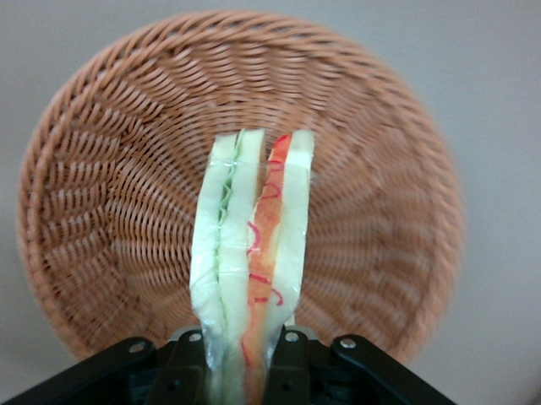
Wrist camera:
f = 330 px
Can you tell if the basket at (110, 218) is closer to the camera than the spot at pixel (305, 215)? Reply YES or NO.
NO
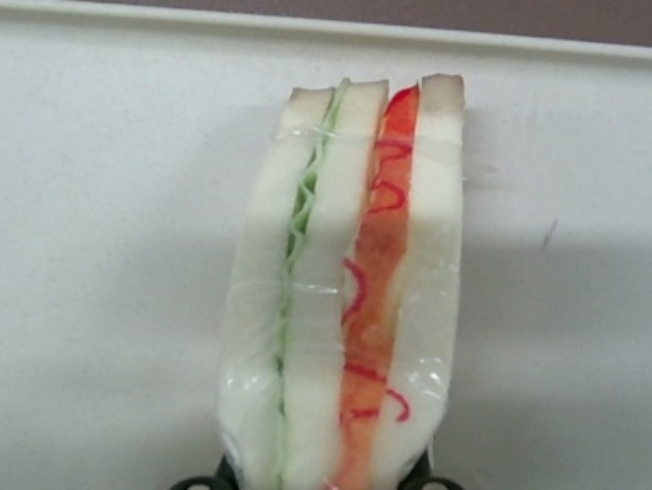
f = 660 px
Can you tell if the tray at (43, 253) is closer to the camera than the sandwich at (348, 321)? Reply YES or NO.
NO
